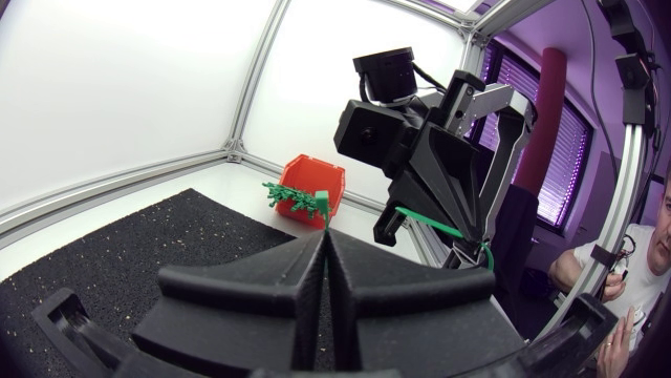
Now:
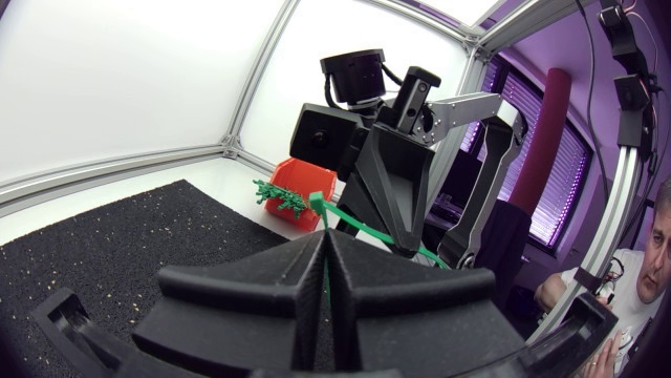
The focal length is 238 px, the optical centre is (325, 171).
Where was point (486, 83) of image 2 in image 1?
[484, 68]
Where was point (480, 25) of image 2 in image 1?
[475, 11]
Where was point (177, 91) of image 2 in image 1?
[176, 99]
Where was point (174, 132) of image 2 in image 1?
[176, 141]
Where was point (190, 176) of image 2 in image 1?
[196, 185]
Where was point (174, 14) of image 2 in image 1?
[167, 21]
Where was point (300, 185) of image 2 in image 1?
[308, 184]
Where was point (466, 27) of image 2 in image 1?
[460, 14]
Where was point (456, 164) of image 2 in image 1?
hidden
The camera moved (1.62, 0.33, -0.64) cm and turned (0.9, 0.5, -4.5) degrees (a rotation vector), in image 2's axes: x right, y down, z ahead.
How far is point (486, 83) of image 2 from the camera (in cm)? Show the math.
Same point in image 1: (484, 68)
Lens distortion: too large to triangulate
Depth ≈ 226.6 cm
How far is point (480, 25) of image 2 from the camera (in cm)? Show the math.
Same point in image 1: (475, 11)
Lens distortion: too large to triangulate
Depth ≈ 56.2 cm
